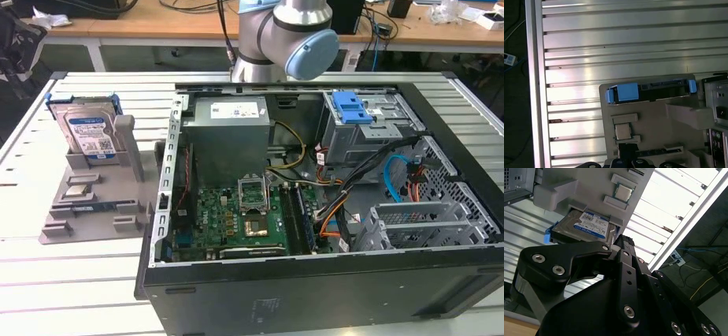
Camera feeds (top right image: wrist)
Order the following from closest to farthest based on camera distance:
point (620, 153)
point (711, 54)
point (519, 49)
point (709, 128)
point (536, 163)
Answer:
point (620, 153) < point (709, 128) < point (536, 163) < point (711, 54) < point (519, 49)

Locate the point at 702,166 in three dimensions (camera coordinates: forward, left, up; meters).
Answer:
(0.319, -0.173, -0.165)

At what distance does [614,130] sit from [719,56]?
0.969 feet

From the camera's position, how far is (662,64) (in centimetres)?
37.4

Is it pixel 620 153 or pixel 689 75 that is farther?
pixel 689 75

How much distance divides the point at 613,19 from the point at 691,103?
25.9 centimetres

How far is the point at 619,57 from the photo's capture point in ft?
1.23

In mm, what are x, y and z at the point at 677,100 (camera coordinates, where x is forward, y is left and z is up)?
(362, -137, -37)

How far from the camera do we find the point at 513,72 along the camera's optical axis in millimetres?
1187

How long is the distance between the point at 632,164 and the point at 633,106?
24.5 centimetres

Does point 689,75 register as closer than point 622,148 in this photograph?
No

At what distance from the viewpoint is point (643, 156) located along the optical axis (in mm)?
332

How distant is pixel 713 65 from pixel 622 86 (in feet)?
0.92

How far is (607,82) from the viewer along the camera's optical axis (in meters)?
0.37

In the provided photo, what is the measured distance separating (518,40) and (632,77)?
46.57 inches

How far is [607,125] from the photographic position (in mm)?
352

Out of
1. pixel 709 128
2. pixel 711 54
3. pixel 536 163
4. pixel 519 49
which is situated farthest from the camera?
pixel 519 49

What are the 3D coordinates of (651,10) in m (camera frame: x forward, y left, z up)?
(0.382, -0.083, 0.170)

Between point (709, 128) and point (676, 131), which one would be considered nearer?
point (709, 128)

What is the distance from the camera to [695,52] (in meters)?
0.38

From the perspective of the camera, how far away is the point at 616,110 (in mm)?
355

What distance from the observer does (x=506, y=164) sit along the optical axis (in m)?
1.14

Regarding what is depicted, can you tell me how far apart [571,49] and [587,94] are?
10.9 centimetres
